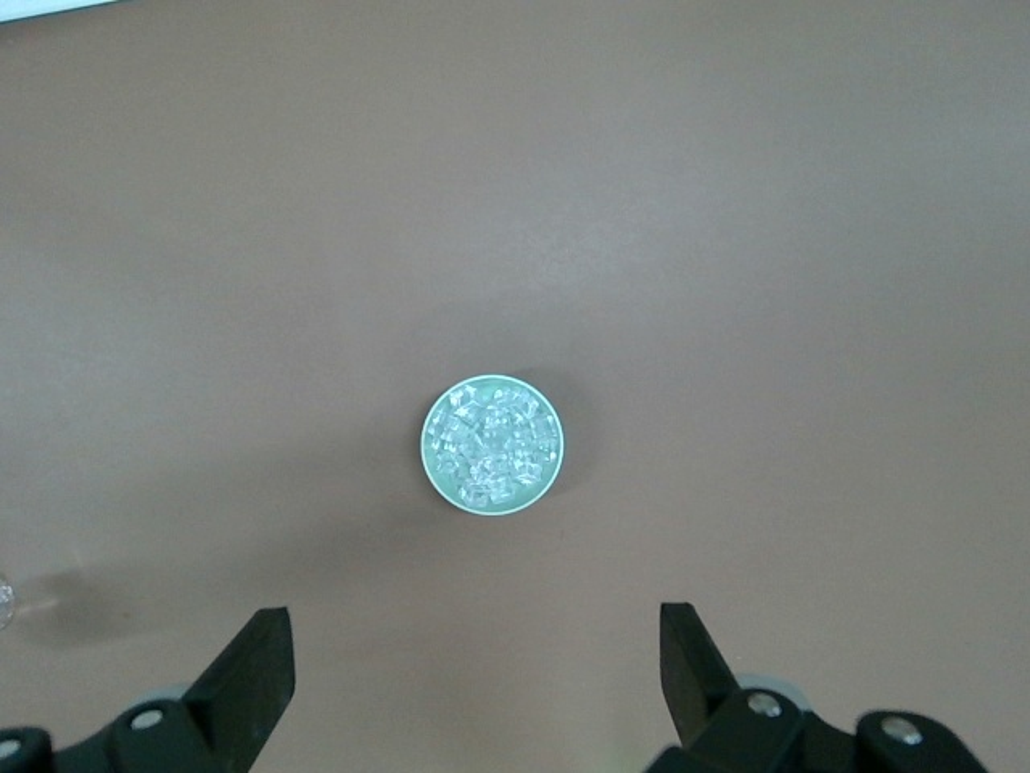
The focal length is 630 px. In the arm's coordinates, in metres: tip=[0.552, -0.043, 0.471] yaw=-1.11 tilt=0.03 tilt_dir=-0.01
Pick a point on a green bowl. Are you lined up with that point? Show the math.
Green bowl: at (491, 430)
Where the gripper would land: (496, 410)
Offset right in the picture ≈ -0.005 m
Offset up in the picture ≈ -0.020 m
Picture right, in the arm's axes = (cos(yaw), sin(yaw)) = (cos(-1.11), sin(-1.11)) = (0.445, -0.896)
Picture up, in the arm's axes = (-sin(yaw), cos(yaw)) = (0.896, 0.445)
Move = offset right × picture right + offset up × picture up = -0.005 × (0.445, -0.896) + (-0.020) × (0.896, 0.445) = (-0.020, -0.004) m
Target = tip + move = (0.552, -0.043) + (-0.020, -0.004) = (0.532, -0.047) m
Length of the move = √((-0.020)² + (-0.004)²) = 0.02040 m
Lined up (within 0.02 m)? 0.02040 ≥ 0.02, so no
